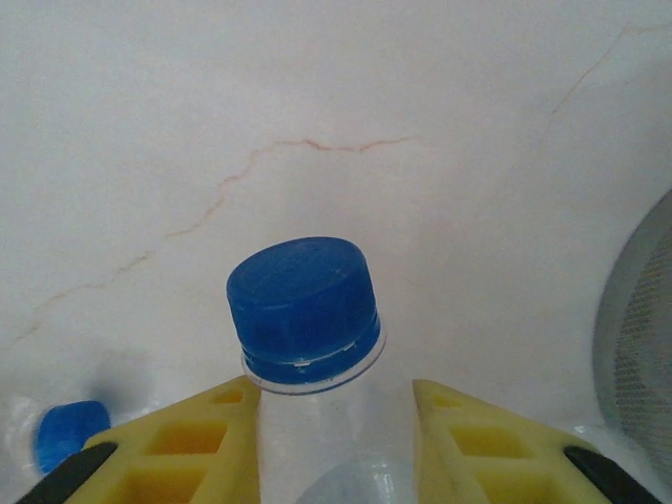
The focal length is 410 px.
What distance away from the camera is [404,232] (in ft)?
0.65

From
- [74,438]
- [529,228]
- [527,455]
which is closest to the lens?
[527,455]

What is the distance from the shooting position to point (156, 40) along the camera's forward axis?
0.588 ft

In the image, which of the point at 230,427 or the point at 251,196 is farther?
the point at 251,196

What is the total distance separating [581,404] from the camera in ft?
0.71

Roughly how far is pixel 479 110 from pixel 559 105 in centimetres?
3.8

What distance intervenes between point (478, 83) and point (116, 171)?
0.17m

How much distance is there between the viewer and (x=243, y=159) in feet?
0.62

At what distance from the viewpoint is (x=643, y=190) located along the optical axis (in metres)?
0.20

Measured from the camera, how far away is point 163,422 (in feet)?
0.23

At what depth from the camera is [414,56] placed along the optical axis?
18.5cm

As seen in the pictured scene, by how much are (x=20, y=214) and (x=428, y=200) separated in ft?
0.62

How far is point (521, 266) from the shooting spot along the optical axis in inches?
8.03

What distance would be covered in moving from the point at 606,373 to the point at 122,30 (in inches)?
10.98

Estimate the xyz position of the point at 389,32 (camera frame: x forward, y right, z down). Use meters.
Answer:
(0.183, 0.025, -0.098)

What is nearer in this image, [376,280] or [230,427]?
[230,427]

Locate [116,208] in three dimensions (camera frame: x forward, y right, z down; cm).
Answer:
(19.0, -10.1, -2.0)

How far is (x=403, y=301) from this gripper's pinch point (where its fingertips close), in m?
0.12

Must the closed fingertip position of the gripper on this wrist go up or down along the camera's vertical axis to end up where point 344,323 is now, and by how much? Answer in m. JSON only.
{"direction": "up", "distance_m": 0.020}

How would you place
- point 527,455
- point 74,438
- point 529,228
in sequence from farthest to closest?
point 529,228, point 74,438, point 527,455

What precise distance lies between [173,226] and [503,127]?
0.529 ft

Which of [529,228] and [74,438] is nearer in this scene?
[74,438]

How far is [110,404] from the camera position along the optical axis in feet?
0.68

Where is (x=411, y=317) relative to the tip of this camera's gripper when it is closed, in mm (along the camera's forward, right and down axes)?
(112, 37, -1)

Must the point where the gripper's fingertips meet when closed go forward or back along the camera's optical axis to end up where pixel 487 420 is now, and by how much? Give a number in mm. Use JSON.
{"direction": "back", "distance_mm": 23}

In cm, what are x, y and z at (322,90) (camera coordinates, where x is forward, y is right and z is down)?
(18.6, -0.5, -7.3)

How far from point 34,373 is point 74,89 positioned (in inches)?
5.42
